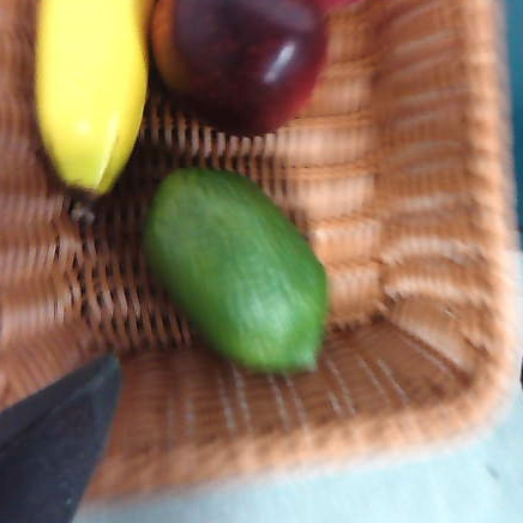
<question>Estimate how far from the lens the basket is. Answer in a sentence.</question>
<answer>In this image, the depth of the basket is roughly 9.4in.</answer>
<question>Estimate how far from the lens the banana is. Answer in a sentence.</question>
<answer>In this image, the depth of the banana is roughly 7.6in.</answer>
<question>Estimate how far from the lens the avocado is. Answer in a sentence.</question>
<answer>In this image, the depth of the avocado is roughly 7.6in.</answer>
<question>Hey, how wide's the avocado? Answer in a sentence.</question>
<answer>To fit around the avocado, the fingers should spread 2.1in.</answer>
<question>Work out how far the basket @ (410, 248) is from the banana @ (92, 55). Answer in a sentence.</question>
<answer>From the basket to the banana it is 5.7in.</answer>
